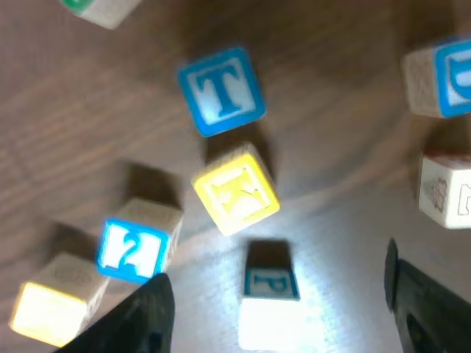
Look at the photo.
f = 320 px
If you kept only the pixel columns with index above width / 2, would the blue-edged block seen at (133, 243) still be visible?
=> no
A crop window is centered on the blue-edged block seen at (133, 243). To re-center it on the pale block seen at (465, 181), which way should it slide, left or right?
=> right
